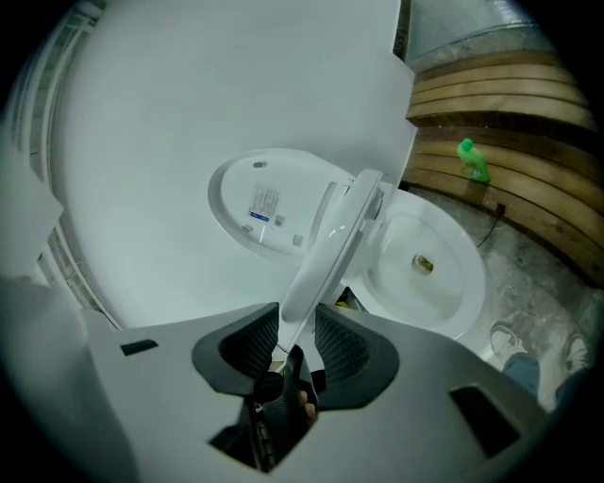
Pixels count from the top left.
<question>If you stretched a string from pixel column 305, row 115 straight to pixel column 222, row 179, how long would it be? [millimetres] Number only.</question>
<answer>413</answer>
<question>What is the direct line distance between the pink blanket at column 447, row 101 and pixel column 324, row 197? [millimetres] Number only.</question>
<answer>Not in frame</answer>
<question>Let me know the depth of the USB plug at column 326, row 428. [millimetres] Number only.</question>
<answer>Not in view</answer>
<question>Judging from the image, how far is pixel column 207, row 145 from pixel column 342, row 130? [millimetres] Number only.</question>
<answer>548</answer>
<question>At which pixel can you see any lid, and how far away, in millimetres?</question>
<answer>column 265, row 203, 535 millimetres</answer>
